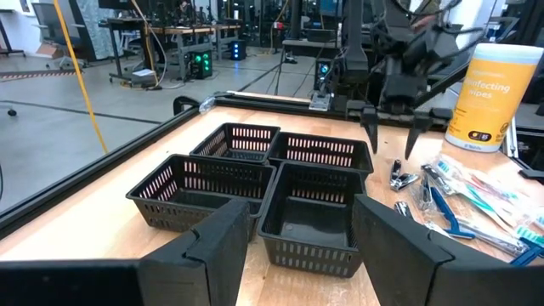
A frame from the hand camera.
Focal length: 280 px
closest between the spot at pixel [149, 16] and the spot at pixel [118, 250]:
the spot at pixel [118, 250]
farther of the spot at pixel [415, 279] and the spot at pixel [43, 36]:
the spot at pixel [43, 36]
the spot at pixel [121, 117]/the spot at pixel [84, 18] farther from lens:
the spot at pixel [84, 18]
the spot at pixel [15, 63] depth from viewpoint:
468 cm
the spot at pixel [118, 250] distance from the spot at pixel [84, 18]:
573 cm
